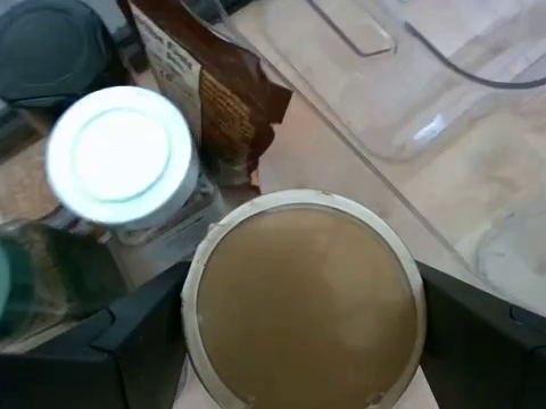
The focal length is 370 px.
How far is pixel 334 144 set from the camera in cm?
22.9

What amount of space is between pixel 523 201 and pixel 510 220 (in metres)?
0.02

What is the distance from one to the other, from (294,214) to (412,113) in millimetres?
182

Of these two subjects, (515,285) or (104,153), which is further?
(515,285)

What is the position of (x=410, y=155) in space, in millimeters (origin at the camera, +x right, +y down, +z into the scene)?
(84, -30, 230)

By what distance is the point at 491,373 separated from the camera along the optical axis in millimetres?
67

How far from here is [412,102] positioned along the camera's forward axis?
23.8 cm

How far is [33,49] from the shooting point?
11.0 cm

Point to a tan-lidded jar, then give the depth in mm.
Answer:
[306, 298], 82 mm

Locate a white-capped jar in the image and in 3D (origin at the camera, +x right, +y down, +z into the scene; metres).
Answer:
(122, 159), at (-0.042, -0.013, 0.102)

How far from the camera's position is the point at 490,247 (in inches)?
8.61

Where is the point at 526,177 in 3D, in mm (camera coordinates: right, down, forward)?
(155, -16, 230)

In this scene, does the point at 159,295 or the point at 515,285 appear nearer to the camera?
the point at 159,295

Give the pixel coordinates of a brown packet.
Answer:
(209, 91)

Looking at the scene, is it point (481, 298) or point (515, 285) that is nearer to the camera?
point (481, 298)

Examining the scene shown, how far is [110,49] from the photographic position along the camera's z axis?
4.52 inches

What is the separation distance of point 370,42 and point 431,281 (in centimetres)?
20.4

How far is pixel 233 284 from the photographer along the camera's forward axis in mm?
81

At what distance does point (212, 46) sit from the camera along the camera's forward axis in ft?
0.38

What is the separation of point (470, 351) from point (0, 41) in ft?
0.50
